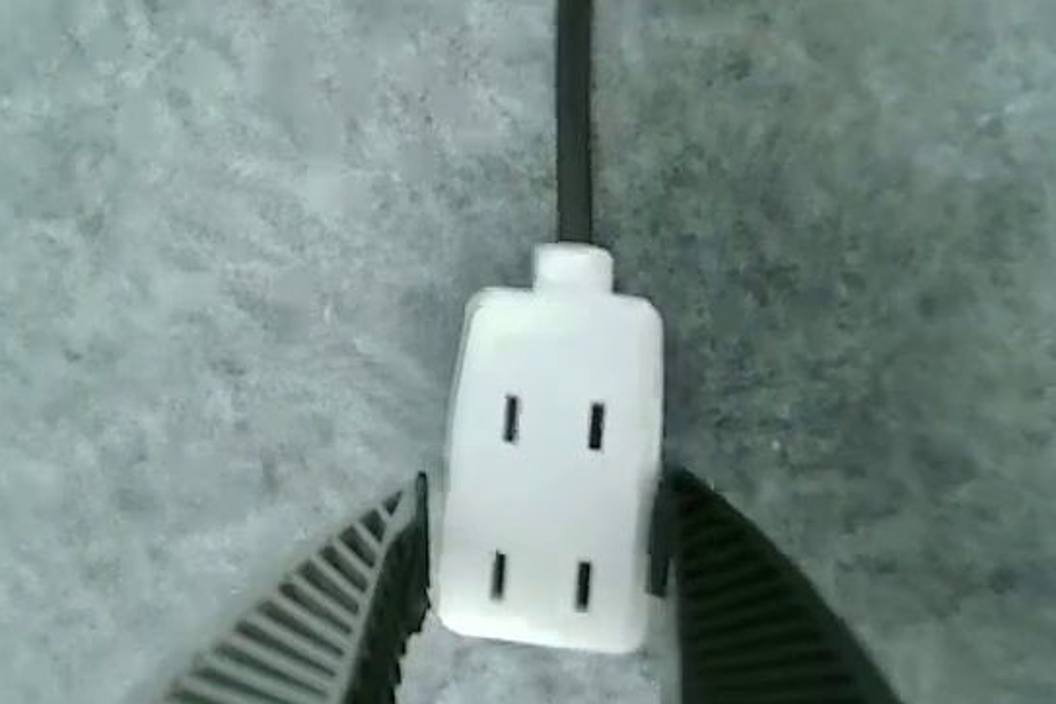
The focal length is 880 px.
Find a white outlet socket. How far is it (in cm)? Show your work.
Location: (551, 477)
Edge pixels: (532, 644), (573, 244)
Apparent size = √((573 - 532)² + (644 - 244)²) = 402 px
True size ≈ 5.6 cm
Depth = focal length × true size / apparent size = 880 × 5.6 / 402 = 12.3 cm
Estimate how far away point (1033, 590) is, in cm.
13.3
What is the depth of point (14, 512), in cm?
15.7
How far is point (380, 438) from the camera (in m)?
0.147
